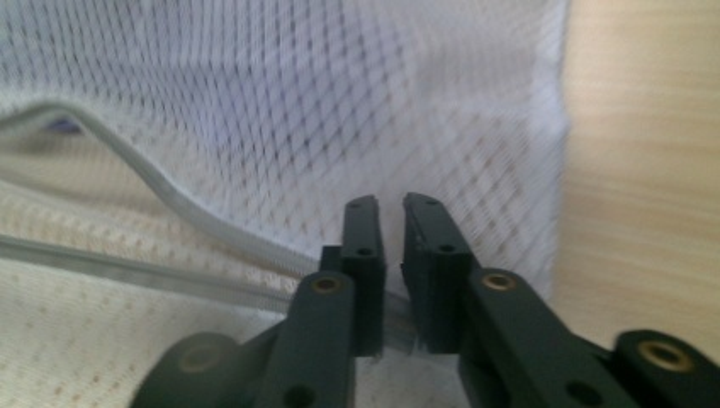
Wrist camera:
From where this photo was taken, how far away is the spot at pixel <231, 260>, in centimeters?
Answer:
That's 14.4 cm.
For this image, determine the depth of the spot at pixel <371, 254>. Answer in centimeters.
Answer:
Somewhere near 7.8 cm.
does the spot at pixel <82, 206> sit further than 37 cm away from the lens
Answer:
no
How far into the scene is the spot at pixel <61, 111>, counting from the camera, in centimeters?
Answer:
Its depth is about 18.3 cm.
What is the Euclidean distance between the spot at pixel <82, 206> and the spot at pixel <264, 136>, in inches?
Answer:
That's roughly 3.6 in.
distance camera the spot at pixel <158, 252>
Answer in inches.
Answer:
Roughly 5.8 in from the viewpoint.
